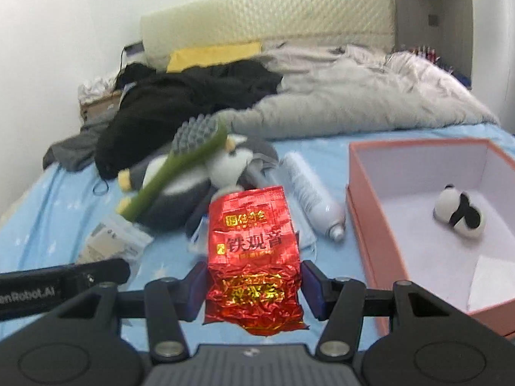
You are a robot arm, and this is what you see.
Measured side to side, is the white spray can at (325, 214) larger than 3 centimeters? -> yep
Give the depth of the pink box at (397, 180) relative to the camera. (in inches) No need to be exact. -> It's about 19 inches away.
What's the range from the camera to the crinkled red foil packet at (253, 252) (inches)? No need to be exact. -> About 6 inches from the camera.
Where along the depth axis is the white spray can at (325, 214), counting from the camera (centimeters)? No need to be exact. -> The depth is 43 centimeters.
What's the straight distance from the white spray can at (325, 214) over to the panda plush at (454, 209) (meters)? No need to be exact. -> Close to 0.22 meters.
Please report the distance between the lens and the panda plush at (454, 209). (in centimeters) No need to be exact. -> 38 centimeters or so.
